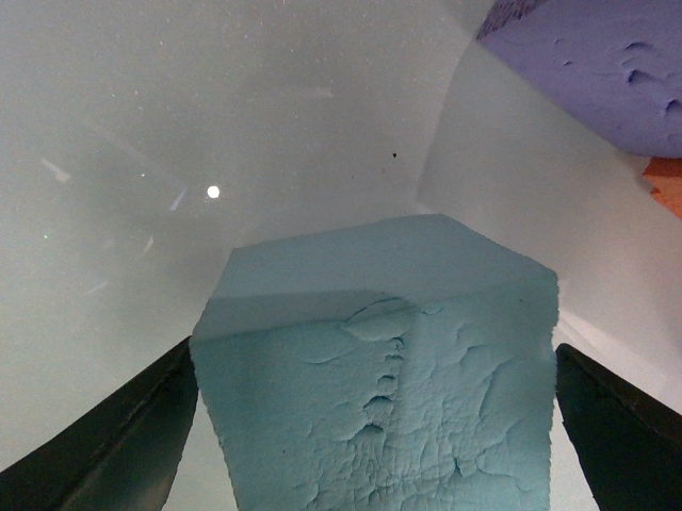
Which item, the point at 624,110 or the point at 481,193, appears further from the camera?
the point at 481,193

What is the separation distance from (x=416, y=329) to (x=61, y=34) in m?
0.106

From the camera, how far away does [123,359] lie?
0.125 meters

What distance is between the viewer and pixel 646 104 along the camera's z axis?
0.090m

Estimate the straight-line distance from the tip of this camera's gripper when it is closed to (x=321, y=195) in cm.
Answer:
4.7

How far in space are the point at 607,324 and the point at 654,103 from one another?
0.260 feet

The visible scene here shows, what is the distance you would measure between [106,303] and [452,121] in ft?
0.357

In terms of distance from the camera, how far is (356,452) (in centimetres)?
7.5

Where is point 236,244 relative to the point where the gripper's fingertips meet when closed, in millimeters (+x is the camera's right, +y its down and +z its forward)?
(-38, -27, 19)

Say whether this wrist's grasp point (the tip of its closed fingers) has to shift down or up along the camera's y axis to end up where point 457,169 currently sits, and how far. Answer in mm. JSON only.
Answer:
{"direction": "up", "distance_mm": 48}

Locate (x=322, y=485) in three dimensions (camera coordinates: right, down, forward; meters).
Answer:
(-0.003, 0.041, 0.077)

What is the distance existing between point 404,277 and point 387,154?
0.049 m

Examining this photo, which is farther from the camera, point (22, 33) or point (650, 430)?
point (22, 33)

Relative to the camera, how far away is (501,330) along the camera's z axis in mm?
74

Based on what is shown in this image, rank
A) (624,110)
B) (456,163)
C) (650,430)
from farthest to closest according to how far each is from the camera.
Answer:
1. (456,163)
2. (624,110)
3. (650,430)

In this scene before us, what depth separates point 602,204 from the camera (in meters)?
0.128

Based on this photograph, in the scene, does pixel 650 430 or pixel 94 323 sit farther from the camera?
pixel 94 323

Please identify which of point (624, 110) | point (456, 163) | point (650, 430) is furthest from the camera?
point (456, 163)

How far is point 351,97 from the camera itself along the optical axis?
0.363ft

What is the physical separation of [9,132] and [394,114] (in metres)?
0.097

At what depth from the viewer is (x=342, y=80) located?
10.9cm

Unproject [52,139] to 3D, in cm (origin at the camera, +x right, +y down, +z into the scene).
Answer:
(-7.2, -3.0, 10.5)

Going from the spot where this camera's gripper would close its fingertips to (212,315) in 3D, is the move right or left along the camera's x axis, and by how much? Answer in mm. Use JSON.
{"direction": "left", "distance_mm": 31}

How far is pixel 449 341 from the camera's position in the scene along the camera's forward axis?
72 mm

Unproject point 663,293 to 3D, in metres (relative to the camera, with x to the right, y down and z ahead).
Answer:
(0.107, 0.011, 0.140)

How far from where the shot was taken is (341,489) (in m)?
0.077

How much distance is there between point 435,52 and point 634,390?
0.090 metres
